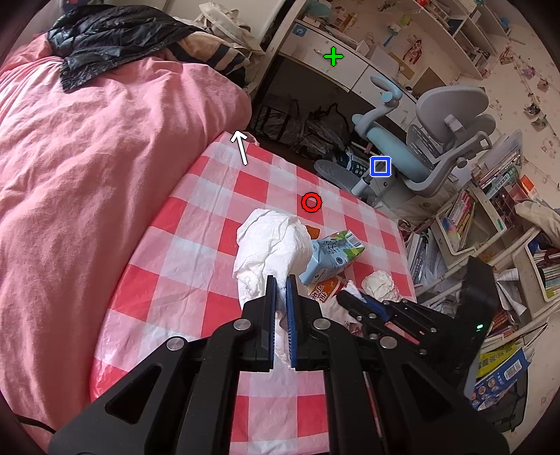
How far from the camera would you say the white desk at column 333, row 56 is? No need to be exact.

767 millimeters.

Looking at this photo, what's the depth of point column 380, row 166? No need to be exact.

890 millimeters.

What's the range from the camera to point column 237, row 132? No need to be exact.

489 millimeters.

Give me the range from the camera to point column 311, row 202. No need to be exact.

400 millimeters.

